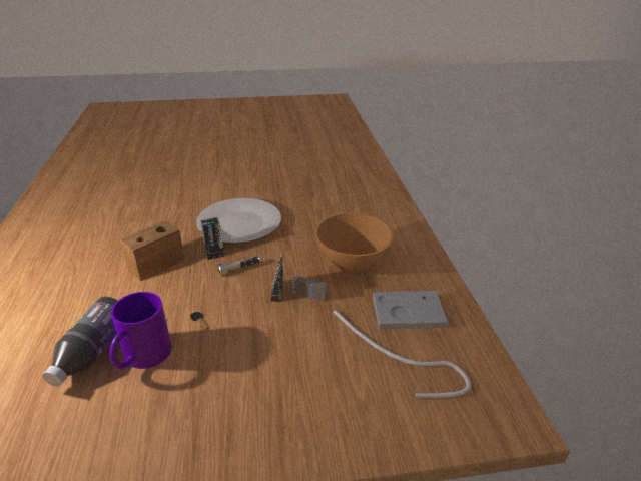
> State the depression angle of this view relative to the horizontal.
Roughly 34 deg.
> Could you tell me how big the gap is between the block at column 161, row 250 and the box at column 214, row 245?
Roughly 2 inches.
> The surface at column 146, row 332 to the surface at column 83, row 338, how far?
Roughly 4 inches.
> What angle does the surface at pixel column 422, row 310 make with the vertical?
Roughly 90 deg.
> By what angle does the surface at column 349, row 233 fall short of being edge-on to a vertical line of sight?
Roughly 32 deg.
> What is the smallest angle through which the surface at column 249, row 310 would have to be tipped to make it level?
Roughly 0 deg.
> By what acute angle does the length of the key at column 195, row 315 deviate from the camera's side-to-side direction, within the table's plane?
Roughly 52 deg.
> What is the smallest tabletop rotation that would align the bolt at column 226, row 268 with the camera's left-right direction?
Roughly 27 deg.
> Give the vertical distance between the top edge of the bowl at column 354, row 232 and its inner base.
Roughly 3 inches.
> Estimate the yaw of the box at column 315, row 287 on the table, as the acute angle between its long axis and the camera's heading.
Roughly 71 deg.
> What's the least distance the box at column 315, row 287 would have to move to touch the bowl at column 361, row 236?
Roughly 2 inches.
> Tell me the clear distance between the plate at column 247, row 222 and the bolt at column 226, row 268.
Roughly 2 inches.
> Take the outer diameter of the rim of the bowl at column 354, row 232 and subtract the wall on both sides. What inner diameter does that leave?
Roughly 6 inches.
